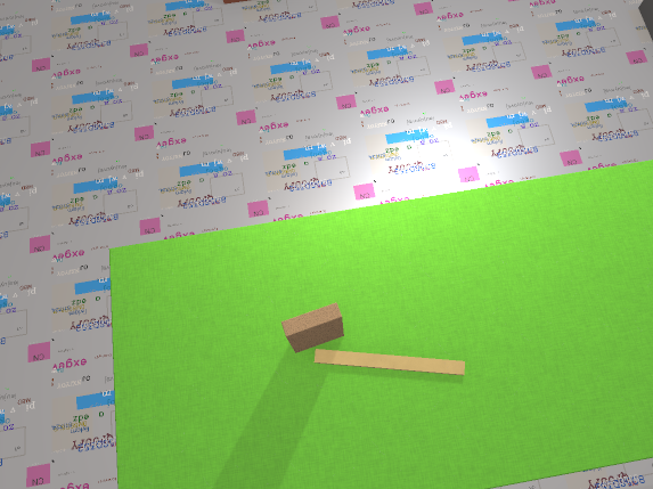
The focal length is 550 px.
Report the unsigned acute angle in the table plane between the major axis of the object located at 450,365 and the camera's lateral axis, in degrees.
6

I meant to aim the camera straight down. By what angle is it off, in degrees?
21

